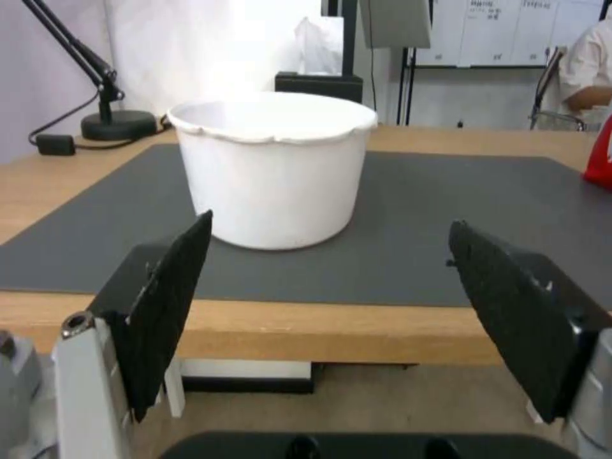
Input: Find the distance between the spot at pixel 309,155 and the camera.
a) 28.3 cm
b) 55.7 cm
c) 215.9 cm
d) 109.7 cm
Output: a
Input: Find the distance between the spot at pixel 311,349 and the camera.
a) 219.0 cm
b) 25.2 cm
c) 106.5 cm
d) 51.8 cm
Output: b
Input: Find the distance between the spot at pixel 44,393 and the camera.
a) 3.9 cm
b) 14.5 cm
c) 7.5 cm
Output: c
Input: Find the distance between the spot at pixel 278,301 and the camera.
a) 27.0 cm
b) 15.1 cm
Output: a
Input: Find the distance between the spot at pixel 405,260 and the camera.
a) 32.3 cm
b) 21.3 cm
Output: a
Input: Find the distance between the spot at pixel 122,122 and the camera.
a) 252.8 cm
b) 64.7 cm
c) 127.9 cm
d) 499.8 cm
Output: b
